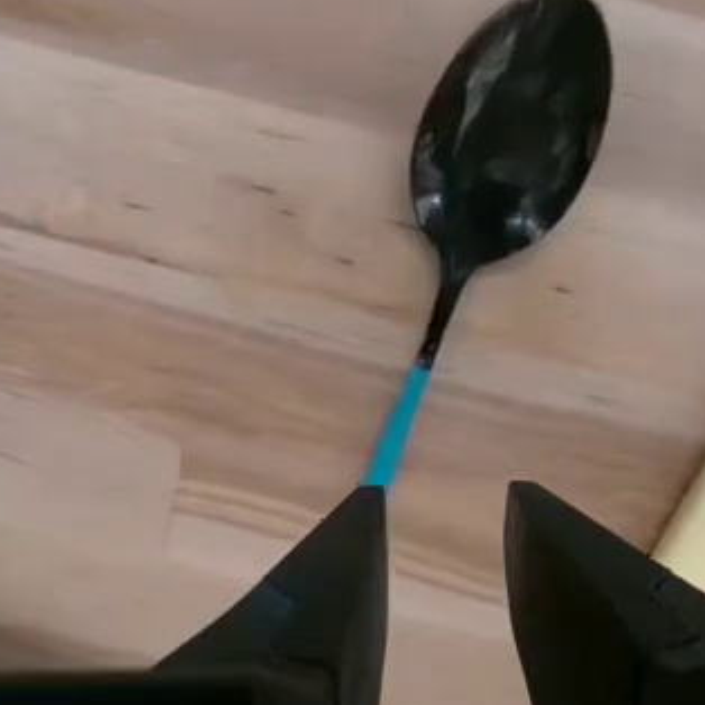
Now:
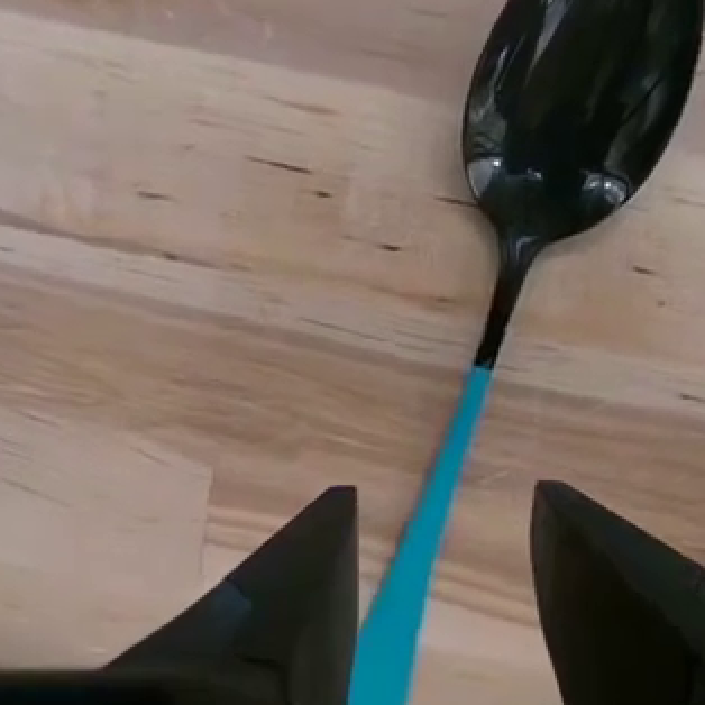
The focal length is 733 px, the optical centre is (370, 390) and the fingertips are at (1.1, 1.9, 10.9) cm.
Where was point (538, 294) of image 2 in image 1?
[470, 307]
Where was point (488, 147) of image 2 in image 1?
[430, 182]
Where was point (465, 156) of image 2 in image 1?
[411, 187]
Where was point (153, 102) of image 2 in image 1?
[139, 124]
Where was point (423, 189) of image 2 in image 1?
[374, 212]
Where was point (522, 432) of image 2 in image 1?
[452, 424]
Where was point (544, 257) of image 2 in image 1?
[477, 275]
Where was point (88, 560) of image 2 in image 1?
[68, 524]
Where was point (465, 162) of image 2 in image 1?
[411, 193]
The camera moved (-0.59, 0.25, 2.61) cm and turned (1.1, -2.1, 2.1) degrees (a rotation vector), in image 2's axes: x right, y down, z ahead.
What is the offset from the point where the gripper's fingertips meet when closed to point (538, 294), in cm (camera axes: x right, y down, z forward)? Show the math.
Match in image 1: (470, 307)
Lens distortion: small
Without the rotation = (470, 307) rotated by (-1.1, 2.1, -2.1) degrees = (494, 317)
Shift in x = 494 - 538 = -44 px
Pixels from centre = 494 - 370 = 124 px
Depth = (focal length * move right - pixels from centre * move ahead) / shift = (733 * (-0.59) - 124 * 2.61) / (-44) = (-432.47 - 323.64) / (-44) = -756.11 / (-44) = 17.2 cm
Right of the camera = (x - centre x) * depth / focal length = (538 - 370) * 17.2 / 733 = 3.9 cm
Down from the camera = (y - centre y) * depth / focal length = (294 - 390) * 17.2 / 733 = -2.3 cm
Offset = (right, down, depth) - fingertips = (3.9, -2.3, 17.2) - (1.1, 1.9, 10.9) = (2.8, -4.2, 6.3) cm
Between the fingers? no
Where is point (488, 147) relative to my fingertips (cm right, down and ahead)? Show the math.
Match in image 1: (430, 182)
Lens distortion: small
Without the rotation = (430, 182) rotated by (-1.1, 2.1, -2.1) degrees = (449, 194)
Shift in y = 194 - 147 = 47 px
Pixels from centre = 194 - 390 = -196 px
Depth = (focal length * move down - pixels from centre * move ahead) / shift = (733 * 0.25 - (-196) * 2.61) / 47 = (183.25 - (-511.56)) / 47 = 694.81 / 47 = 14.8 cm
Right of the camera = (x - centre x) * depth / focal length = (488 - 370) * 14.8 / 733 = 2.4 cm
Down from the camera = (y - centre y) * depth / focal length = (147 - 390) * 14.8 / 733 = -4.9 cm
Offset = (right, down, depth) - fingertips = (2.4, -4.9, 14.8) - (1.1, 1.9, 10.9) = (1.3, -6.8, 3.9) cm
Between the fingers? no
